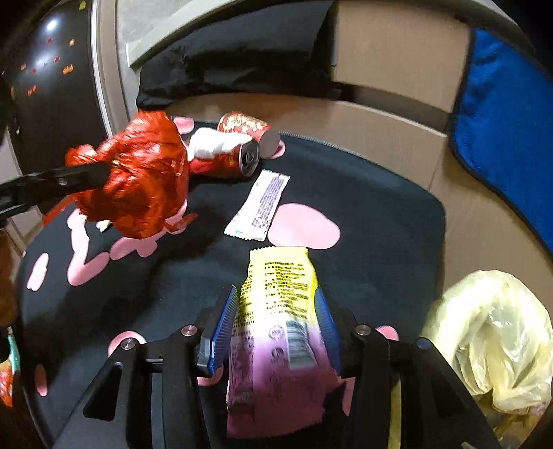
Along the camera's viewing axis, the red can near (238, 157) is 234 mm out.
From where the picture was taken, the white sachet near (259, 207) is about 213 mm away.
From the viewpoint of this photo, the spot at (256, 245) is 189 mm away.
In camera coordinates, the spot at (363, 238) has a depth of 184 mm.
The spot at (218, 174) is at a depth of 253 mm.
